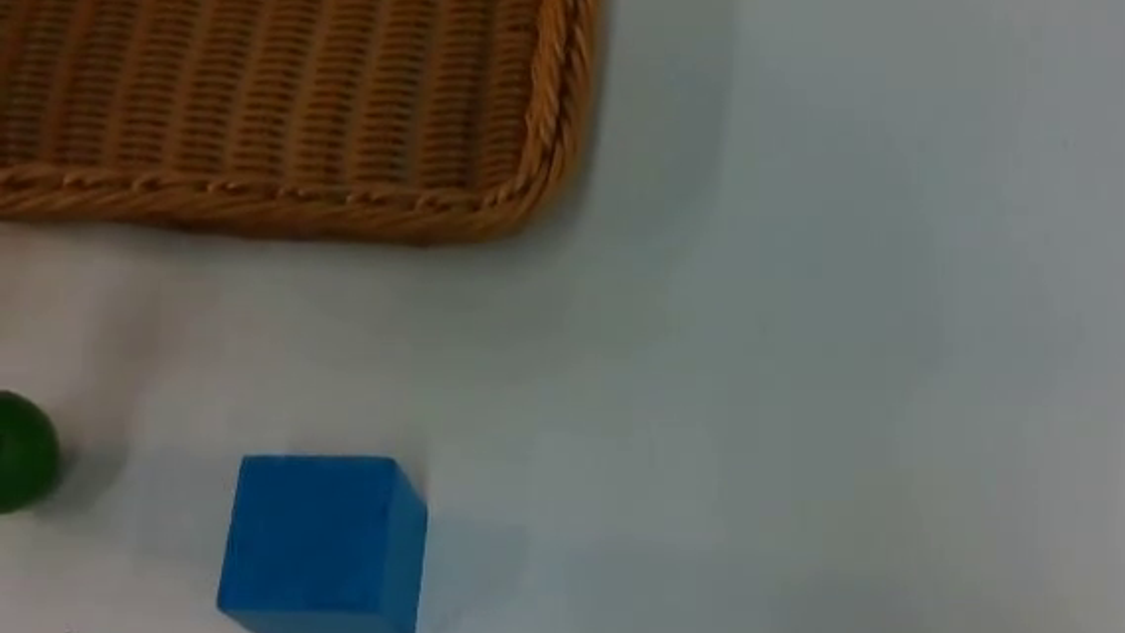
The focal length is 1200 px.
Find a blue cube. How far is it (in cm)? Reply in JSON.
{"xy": [321, 550], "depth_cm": 36.5}
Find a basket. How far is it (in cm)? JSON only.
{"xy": [277, 109], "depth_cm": 47.5}
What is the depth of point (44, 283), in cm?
46.9
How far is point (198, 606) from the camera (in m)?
0.414
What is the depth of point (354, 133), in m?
0.469
